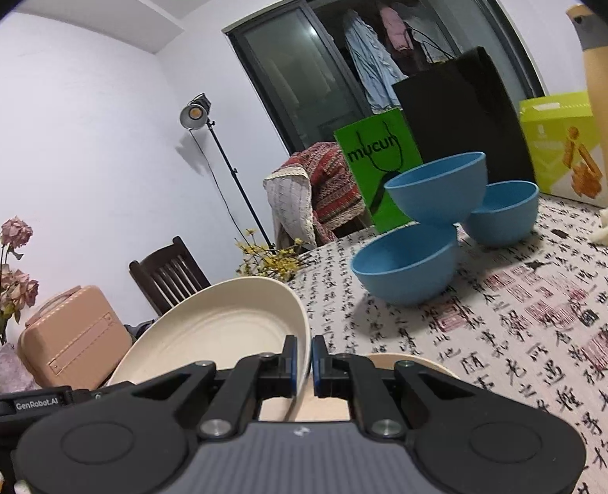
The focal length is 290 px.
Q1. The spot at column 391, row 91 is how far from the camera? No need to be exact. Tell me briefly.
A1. Close to 235 centimeters.

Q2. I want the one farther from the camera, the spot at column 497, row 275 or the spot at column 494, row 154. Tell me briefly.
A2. The spot at column 494, row 154 is deeper.

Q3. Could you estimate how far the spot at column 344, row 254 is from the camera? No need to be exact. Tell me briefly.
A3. I'd say 69 centimeters.

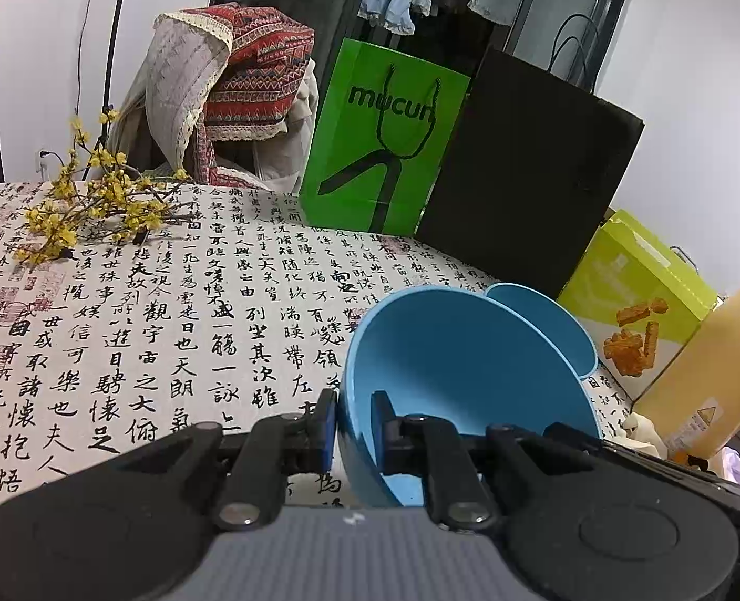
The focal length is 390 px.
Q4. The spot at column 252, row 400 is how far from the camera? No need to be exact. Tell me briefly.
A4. Close to 31 centimeters.

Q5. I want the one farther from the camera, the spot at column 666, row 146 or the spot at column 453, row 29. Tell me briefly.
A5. The spot at column 453, row 29 is deeper.

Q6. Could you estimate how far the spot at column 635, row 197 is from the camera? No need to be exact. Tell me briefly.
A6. I'd say 222 centimeters.

